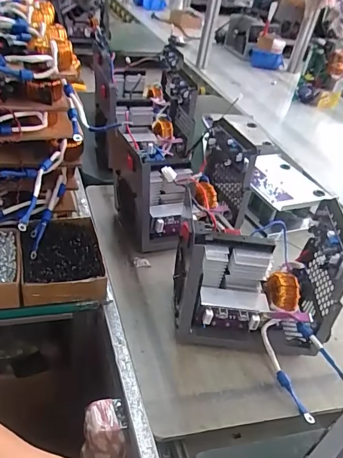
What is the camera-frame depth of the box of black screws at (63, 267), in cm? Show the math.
Edge pixels: (62, 218), (62, 303)
Real size across the view ≈ 14.3 cm
Size in the image = 303 - 218 = 85 px
Focal length ≈ 400 px
Depth = focal length × real size / size in the image = 400 × 14.3 / 85 = 67.3 cm
